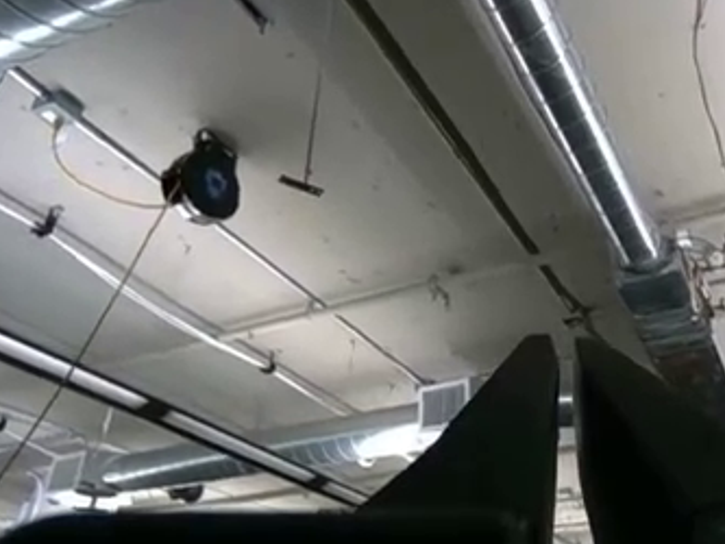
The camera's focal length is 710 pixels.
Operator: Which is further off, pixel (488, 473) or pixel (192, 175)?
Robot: Pixel (192, 175)
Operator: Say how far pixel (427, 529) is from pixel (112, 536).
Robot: 1.6cm
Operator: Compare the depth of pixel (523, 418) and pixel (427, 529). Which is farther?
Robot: Pixel (523, 418)
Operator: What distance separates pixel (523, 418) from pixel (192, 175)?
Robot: 226.4cm
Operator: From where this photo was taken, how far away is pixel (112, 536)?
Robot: 3.9cm
